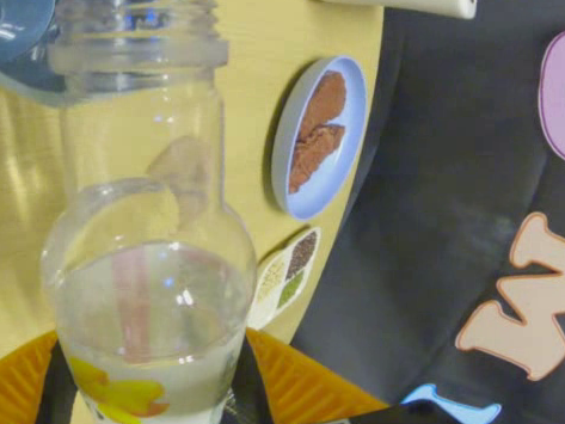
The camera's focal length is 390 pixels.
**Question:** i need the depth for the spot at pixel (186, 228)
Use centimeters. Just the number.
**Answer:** 9.1

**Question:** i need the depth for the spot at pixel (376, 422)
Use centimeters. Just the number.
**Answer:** 8.3

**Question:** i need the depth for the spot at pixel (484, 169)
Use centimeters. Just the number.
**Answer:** 67.5

